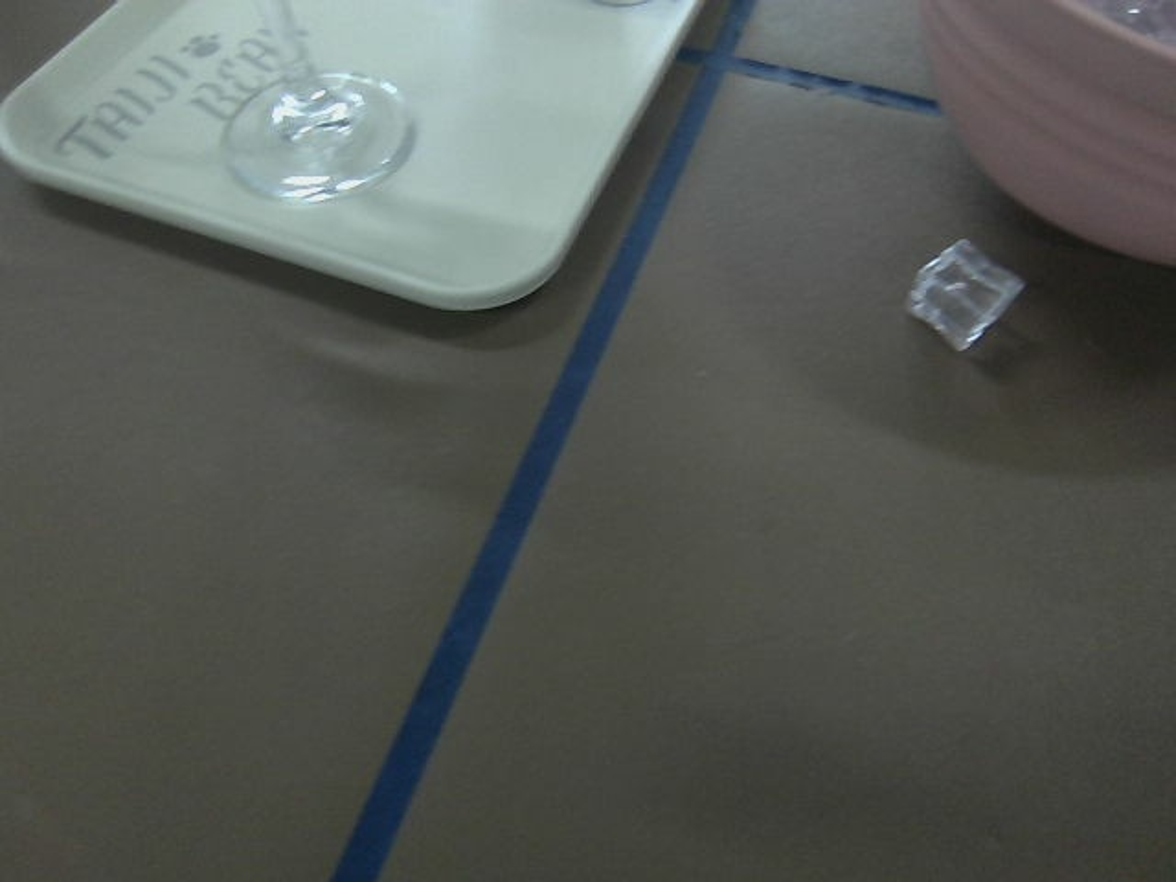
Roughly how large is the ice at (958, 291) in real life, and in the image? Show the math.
Actual size ~ 2.9 cm
Opposite edges: (926, 265), (995, 320)
Size in the image = sqrt((995 - 926)**2 + (320 - 265)**2) = 88 px
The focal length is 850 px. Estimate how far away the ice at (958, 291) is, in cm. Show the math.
Depth = focal length * actual size / size in the image = 850 * 2.9 / 88 = 28.0 cm
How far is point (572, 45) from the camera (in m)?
0.362
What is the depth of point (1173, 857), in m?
0.203
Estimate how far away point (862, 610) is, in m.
0.234
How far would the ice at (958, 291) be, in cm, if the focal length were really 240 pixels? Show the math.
Depth = focal length * actual size / size in the image = 240 * 2.9 / 88 = 7.9 cm
